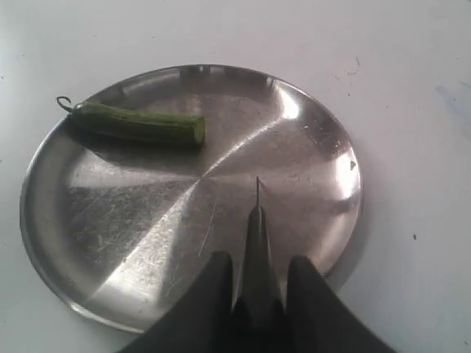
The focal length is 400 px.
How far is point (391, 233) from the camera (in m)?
0.316
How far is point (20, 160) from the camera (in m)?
0.365
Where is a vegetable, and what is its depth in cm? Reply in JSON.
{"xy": [178, 130], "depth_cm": 33.8}
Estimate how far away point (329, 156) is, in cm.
34.7
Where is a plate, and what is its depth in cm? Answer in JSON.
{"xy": [124, 220], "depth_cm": 30.2}
